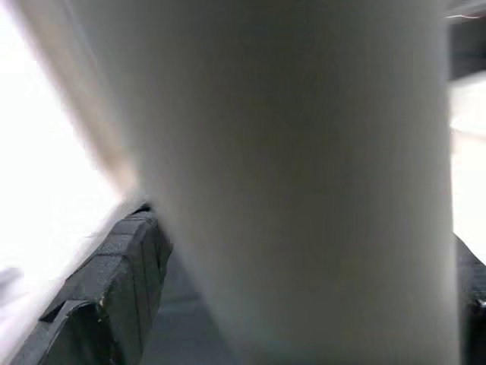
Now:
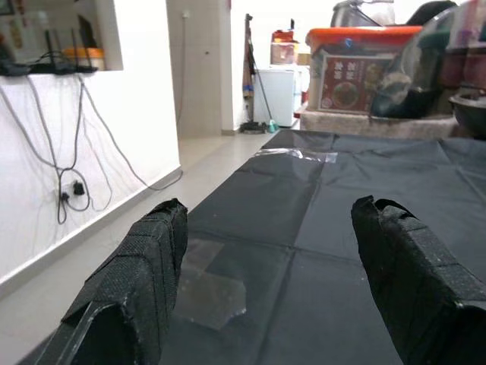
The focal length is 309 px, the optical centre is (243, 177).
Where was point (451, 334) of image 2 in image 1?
on the gripper
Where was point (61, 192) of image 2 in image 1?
out of view
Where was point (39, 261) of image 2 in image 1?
out of view
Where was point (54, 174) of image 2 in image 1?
out of view
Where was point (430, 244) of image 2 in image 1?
on the gripper
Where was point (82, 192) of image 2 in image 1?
out of view
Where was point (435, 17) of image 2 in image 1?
out of view
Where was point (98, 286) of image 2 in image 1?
on the gripper
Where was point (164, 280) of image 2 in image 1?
on the gripper
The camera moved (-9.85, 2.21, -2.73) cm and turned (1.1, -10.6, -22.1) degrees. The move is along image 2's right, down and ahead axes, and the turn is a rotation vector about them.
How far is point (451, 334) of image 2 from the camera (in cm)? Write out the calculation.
In image 1: it moves with the camera, so can't triangulate
Estimated depth ≈ 6.1 cm
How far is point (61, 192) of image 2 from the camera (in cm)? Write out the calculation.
In image 1: out of view, so can't triangulate
Estimated depth ≈ 141.1 cm
